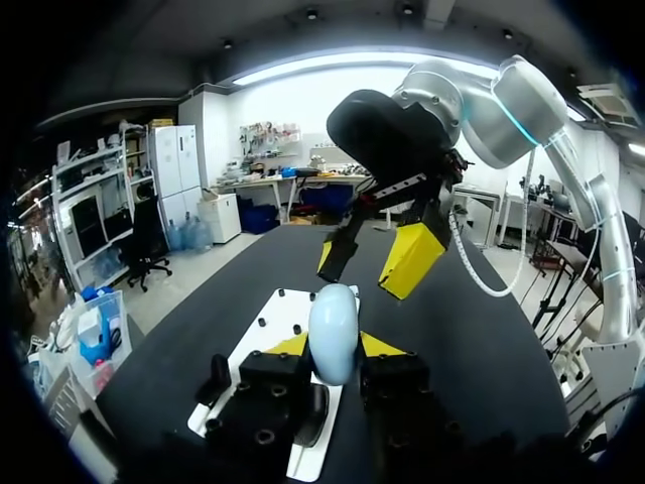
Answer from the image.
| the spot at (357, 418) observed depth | 0.18 m |
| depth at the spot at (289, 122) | 2.81 m |
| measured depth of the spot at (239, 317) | 0.33 m |
